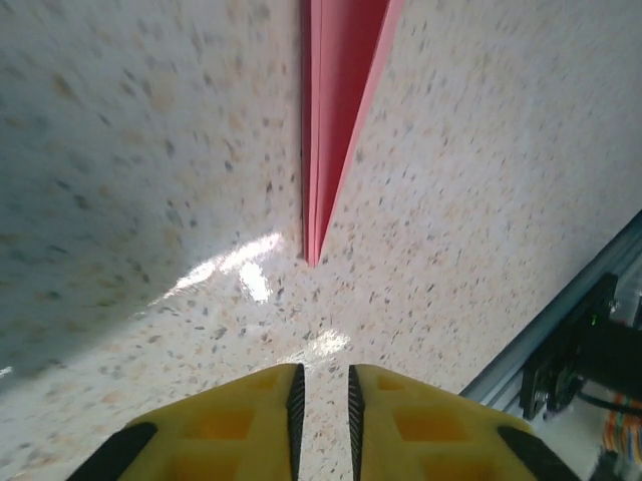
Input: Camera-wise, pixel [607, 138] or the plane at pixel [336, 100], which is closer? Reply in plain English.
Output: Of the plane at pixel [336, 100] and pixel [607, 138], the one nearer the lens is the plane at pixel [336, 100].
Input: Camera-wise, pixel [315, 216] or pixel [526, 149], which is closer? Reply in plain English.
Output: Of pixel [526, 149] and pixel [315, 216], the one nearer the lens is pixel [315, 216].
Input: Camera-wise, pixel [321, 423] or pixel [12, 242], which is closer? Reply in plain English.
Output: Of pixel [12, 242] and pixel [321, 423], the one nearer the lens is pixel [12, 242].
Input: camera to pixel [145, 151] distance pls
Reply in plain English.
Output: As far as I can tell, pixel [145, 151] is 3.8 inches from the camera.
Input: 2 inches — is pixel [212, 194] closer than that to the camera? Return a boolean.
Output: false
